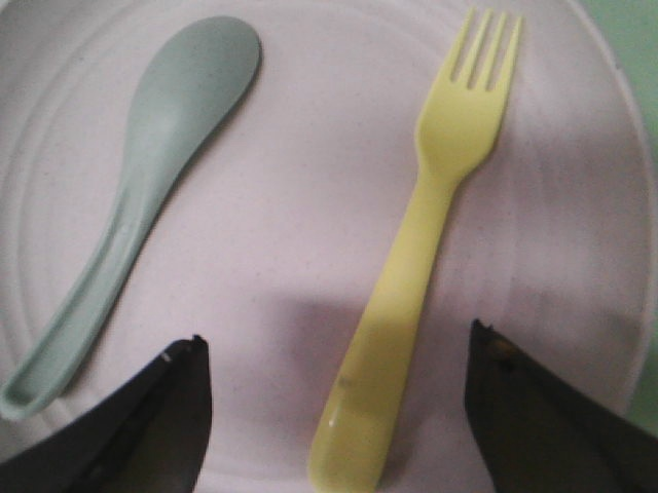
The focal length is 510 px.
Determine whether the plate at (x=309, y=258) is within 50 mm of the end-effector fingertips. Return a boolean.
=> false
